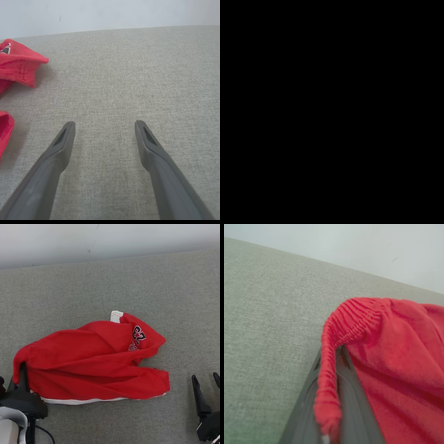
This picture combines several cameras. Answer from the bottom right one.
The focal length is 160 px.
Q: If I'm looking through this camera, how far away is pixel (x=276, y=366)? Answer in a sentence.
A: From the lens, pixel (x=276, y=366) is about 4.7 inches away.
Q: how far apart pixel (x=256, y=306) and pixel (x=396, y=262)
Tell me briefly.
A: Straight-line distance, pixel (x=256, y=306) to pixel (x=396, y=262): 18.0 inches.
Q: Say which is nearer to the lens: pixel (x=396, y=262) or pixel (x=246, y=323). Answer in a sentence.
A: Weighing pixel (x=396, y=262) against pixel (x=246, y=323) for camera distance, the nearer is pixel (x=246, y=323).
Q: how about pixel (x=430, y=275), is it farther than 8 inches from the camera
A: yes
